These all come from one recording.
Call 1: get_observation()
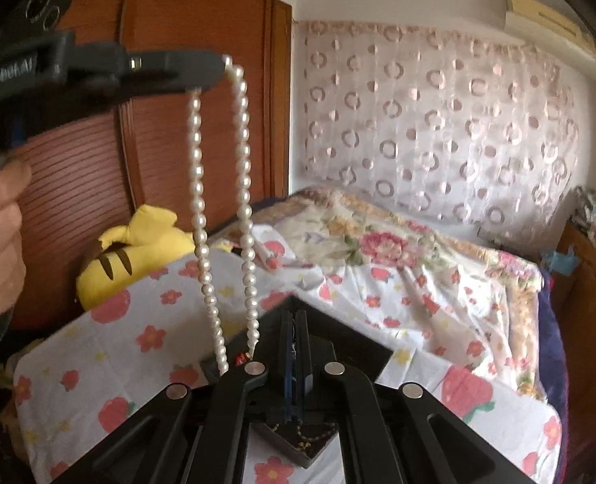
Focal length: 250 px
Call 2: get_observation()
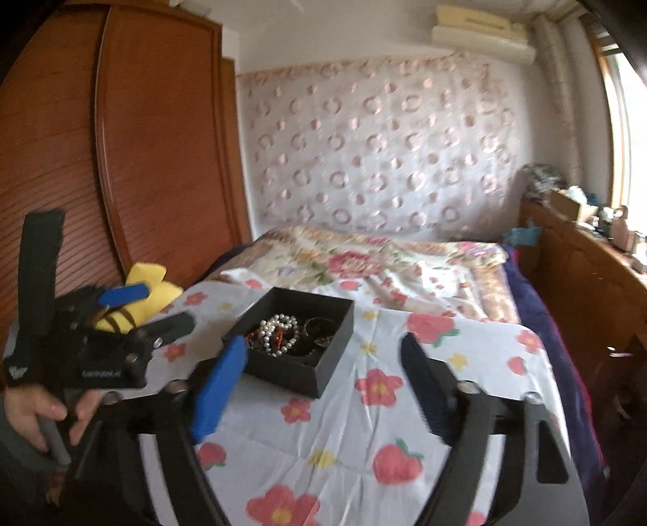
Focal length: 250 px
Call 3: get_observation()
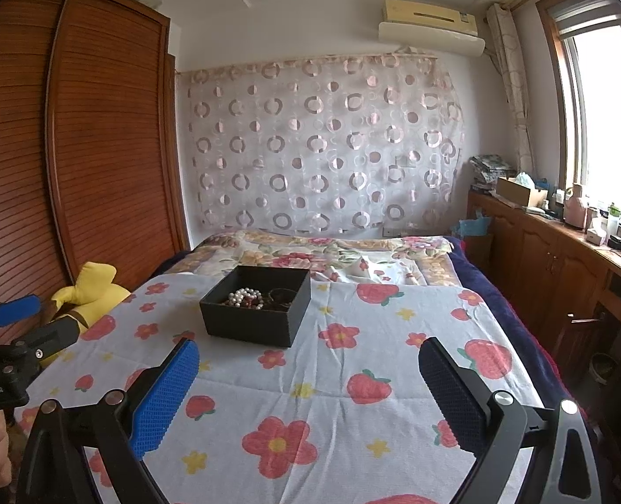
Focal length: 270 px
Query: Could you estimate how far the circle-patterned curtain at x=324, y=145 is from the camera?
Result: 198.3 cm
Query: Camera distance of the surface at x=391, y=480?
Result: 15.6 cm
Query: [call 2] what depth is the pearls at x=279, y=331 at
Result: 31.5 cm
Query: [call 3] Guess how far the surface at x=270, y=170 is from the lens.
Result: 208.8 cm
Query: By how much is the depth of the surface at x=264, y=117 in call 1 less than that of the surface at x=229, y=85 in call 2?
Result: 52.7 cm
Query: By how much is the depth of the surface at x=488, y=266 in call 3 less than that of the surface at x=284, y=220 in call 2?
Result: 60.5 cm
